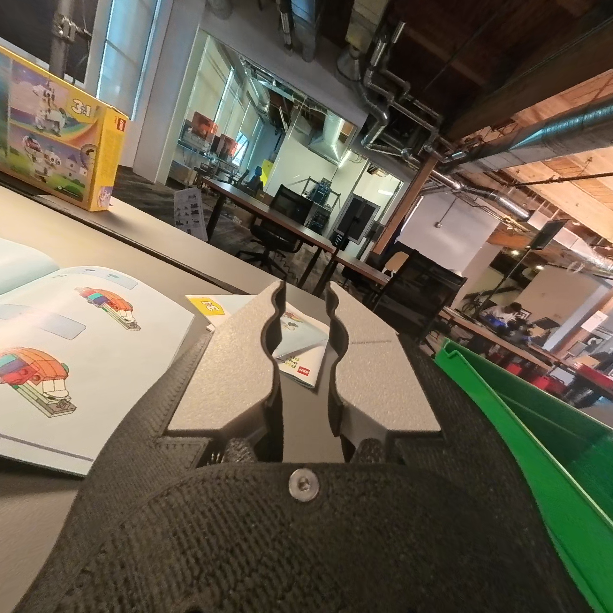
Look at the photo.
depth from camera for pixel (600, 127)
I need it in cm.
Approximately 219.1 centimeters.
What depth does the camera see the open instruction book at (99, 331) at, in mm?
Depth: 179 millimeters.
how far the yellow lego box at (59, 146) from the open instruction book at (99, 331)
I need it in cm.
Close to 33.7 centimeters.
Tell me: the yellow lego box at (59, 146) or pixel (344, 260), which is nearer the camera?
Closer: the yellow lego box at (59, 146)
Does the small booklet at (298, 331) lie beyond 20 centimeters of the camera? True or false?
true
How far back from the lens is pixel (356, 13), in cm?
Depth: 271.8 centimeters.
